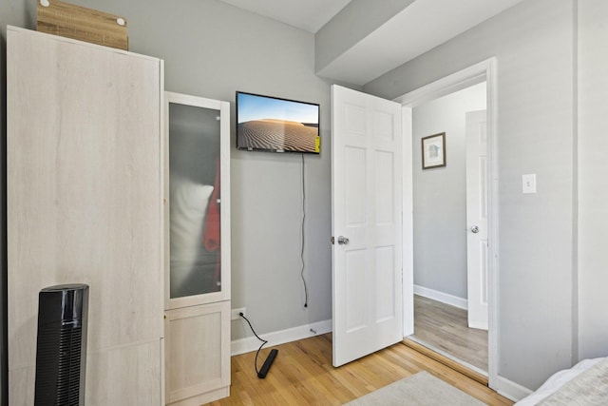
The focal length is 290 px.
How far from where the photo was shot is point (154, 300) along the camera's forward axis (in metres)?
1.45

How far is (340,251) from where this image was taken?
219 cm

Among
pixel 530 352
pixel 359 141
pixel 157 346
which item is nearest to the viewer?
pixel 157 346

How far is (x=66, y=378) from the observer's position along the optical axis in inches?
41.9

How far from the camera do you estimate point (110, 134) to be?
1.38m

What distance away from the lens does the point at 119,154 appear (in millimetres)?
1394

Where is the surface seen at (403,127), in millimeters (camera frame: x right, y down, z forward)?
(933, -705, 2707)

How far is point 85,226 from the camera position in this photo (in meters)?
1.32

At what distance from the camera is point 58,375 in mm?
1044

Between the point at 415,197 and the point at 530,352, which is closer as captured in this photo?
the point at 530,352

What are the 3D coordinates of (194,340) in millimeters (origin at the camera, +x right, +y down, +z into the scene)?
(-679, 853, 1783)

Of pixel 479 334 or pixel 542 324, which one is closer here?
pixel 542 324

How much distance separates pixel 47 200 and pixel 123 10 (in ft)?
4.90

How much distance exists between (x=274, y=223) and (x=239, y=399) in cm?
129

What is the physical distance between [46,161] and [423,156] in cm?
376

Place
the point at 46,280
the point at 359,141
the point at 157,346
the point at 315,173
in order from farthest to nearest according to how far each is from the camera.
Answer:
the point at 315,173 > the point at 359,141 > the point at 157,346 > the point at 46,280

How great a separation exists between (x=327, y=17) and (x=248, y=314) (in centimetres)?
264

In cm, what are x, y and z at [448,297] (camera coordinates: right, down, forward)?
(177, 115, 351)

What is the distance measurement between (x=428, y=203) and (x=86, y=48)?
12.0ft

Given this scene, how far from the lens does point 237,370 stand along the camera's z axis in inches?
84.4

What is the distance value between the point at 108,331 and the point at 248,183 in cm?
140

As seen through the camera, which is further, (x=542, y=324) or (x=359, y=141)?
(x=359, y=141)

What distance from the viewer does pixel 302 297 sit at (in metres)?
2.69
